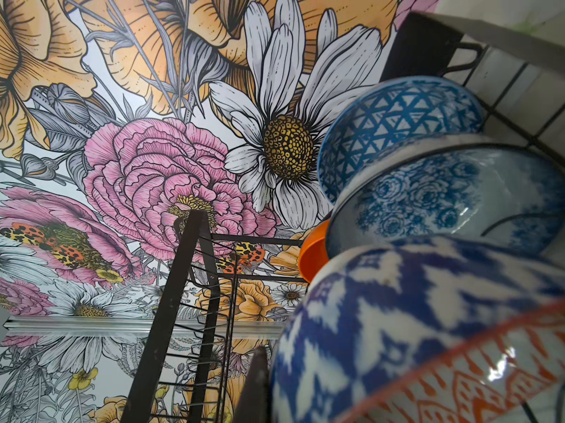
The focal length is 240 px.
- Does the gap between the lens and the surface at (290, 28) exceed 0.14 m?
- yes
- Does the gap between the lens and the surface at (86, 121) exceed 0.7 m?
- no
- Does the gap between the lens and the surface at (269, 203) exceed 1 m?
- no
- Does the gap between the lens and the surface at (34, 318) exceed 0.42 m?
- yes
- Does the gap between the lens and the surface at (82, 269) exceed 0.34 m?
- yes
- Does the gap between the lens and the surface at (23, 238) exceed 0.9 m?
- no
